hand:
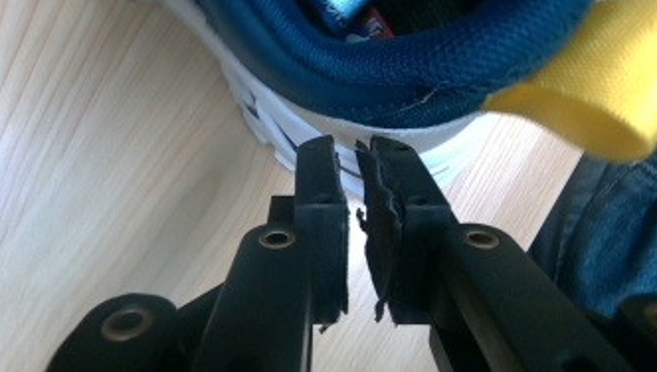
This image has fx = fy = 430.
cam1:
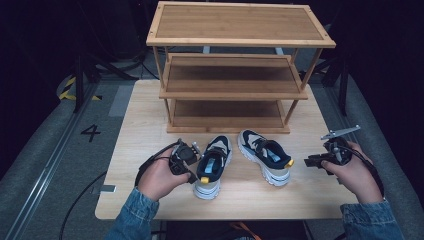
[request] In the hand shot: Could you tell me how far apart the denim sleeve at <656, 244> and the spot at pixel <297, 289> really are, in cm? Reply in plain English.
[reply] ~23.2cm
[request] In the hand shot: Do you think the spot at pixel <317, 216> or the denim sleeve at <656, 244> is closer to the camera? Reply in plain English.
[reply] The nearer one is the spot at pixel <317, 216>.
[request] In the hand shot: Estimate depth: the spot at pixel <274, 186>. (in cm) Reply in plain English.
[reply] I'd say 16.0cm.
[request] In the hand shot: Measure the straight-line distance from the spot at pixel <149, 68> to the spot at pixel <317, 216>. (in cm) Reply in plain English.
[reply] 10.2cm or so.
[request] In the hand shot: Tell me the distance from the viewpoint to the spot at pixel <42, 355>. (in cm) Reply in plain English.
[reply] Its depth is about 14.7cm.
